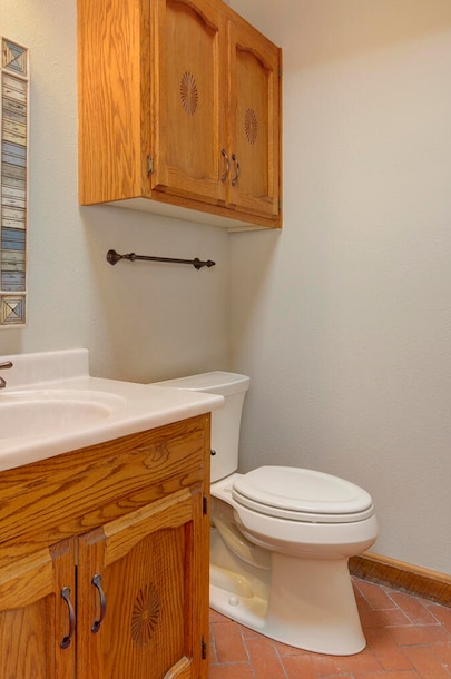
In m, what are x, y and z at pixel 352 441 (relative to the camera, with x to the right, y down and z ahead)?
(0.50, 0.40, 2.06)

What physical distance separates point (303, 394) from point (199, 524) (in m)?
0.96

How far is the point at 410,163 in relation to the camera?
1873 mm

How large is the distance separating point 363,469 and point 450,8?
5.55 ft

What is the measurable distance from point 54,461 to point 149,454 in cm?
27

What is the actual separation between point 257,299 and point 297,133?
0.72 meters

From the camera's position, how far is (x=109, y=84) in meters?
1.51

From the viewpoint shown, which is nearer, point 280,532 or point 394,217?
point 280,532

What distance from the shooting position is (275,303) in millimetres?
2220

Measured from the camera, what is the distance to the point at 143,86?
4.77ft

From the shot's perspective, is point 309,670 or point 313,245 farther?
point 313,245

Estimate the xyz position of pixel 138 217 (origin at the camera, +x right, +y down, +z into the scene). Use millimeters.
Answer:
(-315, -442, 1824)

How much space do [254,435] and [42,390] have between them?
3.77 ft

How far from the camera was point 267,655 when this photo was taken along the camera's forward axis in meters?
1.59

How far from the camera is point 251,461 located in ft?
7.64

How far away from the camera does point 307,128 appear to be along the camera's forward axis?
2.09 meters

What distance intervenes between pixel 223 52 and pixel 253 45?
0.24 metres

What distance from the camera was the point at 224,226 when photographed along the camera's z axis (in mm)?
2216

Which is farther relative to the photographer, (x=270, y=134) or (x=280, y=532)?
(x=270, y=134)

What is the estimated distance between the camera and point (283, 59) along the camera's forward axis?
83.8 inches

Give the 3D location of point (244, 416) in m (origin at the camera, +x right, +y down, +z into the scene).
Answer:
(0.08, 0.35, 2.32)
